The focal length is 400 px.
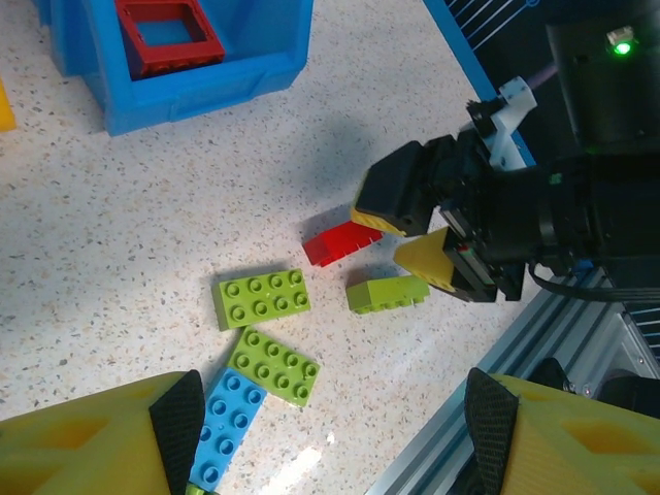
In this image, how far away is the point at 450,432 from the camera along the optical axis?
354 millimetres

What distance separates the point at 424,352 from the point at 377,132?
223 millimetres

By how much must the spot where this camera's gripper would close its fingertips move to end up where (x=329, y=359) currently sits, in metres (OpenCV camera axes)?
(-0.002, 0.053, 0.217)

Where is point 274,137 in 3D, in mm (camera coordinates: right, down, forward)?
(-48, -94, 346)

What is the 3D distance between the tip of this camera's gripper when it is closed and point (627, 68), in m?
0.166

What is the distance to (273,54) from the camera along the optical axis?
29.9cm

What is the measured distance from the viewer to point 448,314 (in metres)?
0.390

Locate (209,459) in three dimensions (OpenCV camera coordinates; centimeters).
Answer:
(-6.9, 12.3, 23.0)

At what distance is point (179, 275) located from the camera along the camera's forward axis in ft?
0.891

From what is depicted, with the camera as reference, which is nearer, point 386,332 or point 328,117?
point 386,332

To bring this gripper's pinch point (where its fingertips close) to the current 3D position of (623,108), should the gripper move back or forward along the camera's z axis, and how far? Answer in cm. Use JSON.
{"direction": "forward", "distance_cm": 6.9}

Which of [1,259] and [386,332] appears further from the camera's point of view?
[386,332]

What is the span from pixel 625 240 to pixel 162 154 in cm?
28.8

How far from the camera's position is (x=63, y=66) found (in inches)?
10.16

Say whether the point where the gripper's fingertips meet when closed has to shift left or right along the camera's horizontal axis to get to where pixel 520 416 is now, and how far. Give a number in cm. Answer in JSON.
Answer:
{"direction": "right", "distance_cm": 3.2}

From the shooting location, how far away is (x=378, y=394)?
1.061 feet

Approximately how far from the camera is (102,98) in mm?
264

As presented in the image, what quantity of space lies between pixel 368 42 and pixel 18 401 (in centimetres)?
44.8

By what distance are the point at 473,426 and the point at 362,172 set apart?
317 mm

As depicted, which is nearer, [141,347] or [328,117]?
[141,347]

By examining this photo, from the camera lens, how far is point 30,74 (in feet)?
0.854

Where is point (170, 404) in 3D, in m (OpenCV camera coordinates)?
(-0.031, 0.031, 0.078)

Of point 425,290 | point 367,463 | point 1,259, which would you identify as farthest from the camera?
point 425,290

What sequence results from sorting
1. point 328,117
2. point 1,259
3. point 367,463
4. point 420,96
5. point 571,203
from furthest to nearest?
point 420,96 → point 328,117 → point 367,463 → point 1,259 → point 571,203

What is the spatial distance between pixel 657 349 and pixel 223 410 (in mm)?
619

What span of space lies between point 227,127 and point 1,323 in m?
0.201

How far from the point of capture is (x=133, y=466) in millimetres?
65
